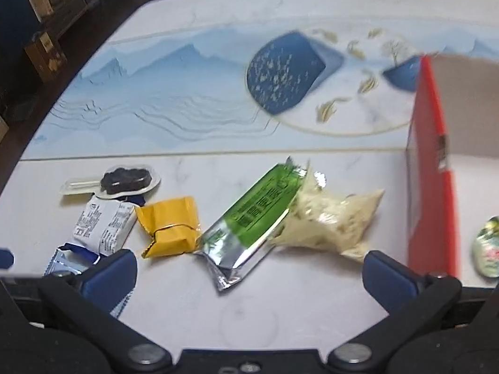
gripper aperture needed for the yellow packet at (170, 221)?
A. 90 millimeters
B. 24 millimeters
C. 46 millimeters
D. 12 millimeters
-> C
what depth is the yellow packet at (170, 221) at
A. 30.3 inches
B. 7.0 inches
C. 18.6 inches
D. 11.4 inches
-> D
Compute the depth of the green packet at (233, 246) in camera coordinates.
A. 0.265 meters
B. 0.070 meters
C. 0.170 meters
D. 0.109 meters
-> A
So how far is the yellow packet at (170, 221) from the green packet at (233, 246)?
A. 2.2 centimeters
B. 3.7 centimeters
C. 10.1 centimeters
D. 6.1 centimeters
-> D
